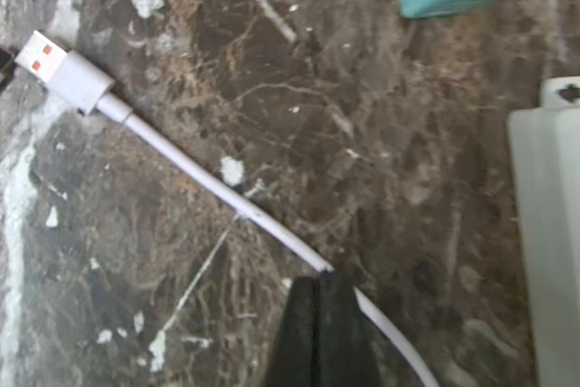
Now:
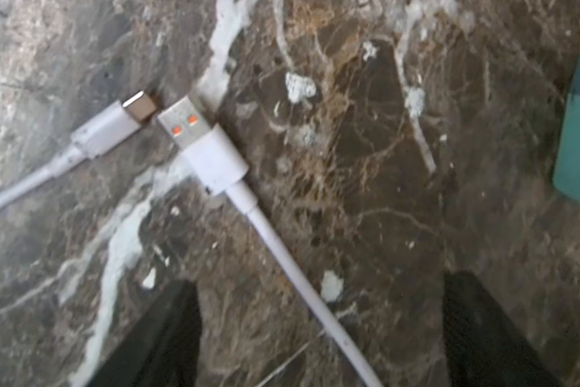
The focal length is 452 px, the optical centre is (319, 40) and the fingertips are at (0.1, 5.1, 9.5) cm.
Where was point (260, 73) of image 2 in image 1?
[107, 1]
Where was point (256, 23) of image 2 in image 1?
out of view
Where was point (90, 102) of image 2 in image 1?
out of view
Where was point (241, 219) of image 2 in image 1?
[126, 134]
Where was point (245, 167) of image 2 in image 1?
[110, 81]
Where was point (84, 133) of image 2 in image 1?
out of view
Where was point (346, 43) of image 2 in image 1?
out of view
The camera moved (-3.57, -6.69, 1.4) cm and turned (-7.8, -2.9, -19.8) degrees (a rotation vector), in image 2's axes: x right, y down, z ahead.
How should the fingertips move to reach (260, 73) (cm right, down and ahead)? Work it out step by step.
Same point in image 1: (107, 1)
Lens distortion: small
Corrected for the turn = (107, 1) rotated by (7.8, 2.9, 19.8) degrees = (164, -127)
Disparity in y = -127 - 73 = -200 px
Pixels from centre = -127 - 40 = -167 px
Depth = (focal length · move down - pixels from centre · move ahead) / disparity = (452 · (-6.69) - (-167) · 1.4) / (-200) = (-3023.88 - (-233.8)) / (-200) = -2790.08 / (-200) = 14.0 cm
Right of the camera = (x - centre x) · depth / focal length = (260 - 319) · 14.0 / 452 = -1.8 cm
Down from the camera = (y - centre y) · depth / focal length = (73 - 40) · 14.0 / 452 = 1.0 cm
Offset = (right, down, depth) - fingertips = (-1.8, 1.0, 14.0) - (0.1, 5.1, 9.5) = (-1.9, -4.1, 4.5) cm
Would the fingertips close on that exact spot? no
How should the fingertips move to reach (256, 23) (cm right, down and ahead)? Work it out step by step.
Same point in image 1: out of view, so can't triangulate
Depth by eye ≈ 14.3 cm
Right of the camera = (x - centre x) · depth / focal length = (256 - 319) · 14.3 / 452 = -2.0 cm
Down from the camera = (y - centre y) · depth / focal length = (23 - 40) · 14.3 / 452 = -0.5 cm
Offset = (right, down, depth) - fingertips = (-2.0, -0.5, 14.3) - (0.1, 5.1, 9.5) = (-2.1, -5.6, 4.8) cm
Would the fingertips close on that exact spot? no
